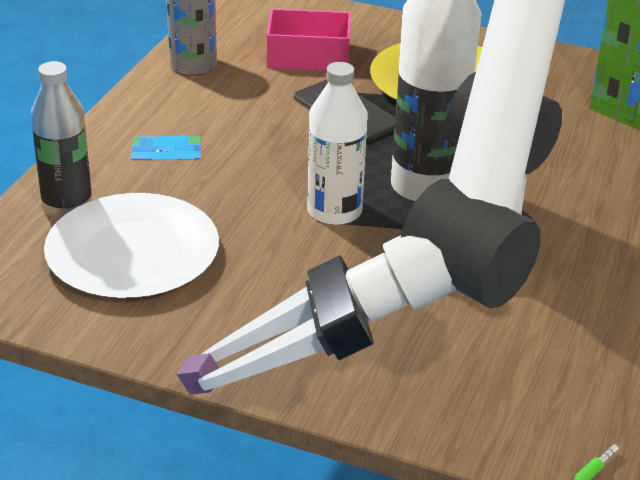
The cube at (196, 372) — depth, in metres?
about 1.16 meters

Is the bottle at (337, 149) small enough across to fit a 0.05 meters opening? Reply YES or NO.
NO

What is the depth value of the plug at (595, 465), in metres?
about 1.22 meters

